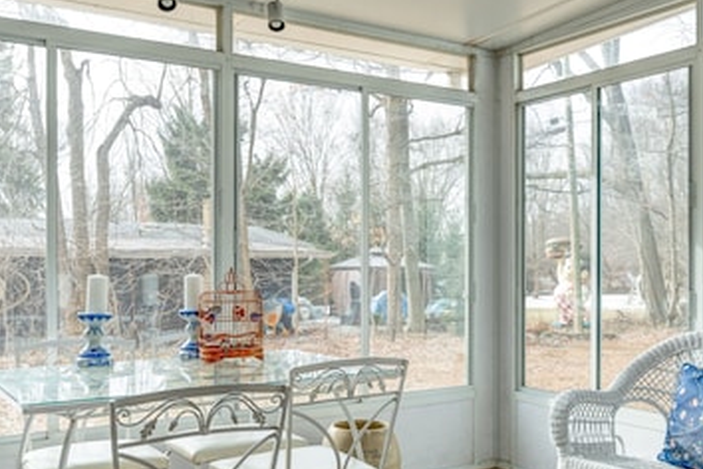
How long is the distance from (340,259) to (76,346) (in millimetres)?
1497

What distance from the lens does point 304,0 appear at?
4.23 meters

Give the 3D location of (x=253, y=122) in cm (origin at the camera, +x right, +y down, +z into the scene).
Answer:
(-52, -60, 424)

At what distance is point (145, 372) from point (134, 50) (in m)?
1.72

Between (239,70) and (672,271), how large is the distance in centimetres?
247

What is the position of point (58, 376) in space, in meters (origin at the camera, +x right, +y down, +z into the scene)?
(-1.06, 0.52, 2.88)

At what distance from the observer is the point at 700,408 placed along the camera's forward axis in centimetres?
299

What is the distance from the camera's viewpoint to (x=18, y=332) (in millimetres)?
3608

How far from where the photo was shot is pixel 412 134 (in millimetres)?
4755

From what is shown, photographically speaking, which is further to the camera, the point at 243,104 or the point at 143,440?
the point at 243,104

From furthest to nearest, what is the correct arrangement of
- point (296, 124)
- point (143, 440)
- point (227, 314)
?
point (296, 124) > point (227, 314) > point (143, 440)

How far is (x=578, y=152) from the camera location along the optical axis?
442 centimetres

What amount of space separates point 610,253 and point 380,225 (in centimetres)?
134

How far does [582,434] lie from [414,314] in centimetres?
163

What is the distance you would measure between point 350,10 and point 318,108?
562 mm

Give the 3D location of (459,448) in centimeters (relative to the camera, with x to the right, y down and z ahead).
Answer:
(68, 134, 475)

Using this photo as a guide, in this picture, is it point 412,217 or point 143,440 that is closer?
point 143,440

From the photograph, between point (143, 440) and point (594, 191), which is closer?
point (143, 440)

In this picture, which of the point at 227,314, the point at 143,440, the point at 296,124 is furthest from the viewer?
the point at 296,124

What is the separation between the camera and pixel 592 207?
4288mm

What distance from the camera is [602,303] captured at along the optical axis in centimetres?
420

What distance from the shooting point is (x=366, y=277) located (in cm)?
454

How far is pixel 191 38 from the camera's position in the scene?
13.5 ft
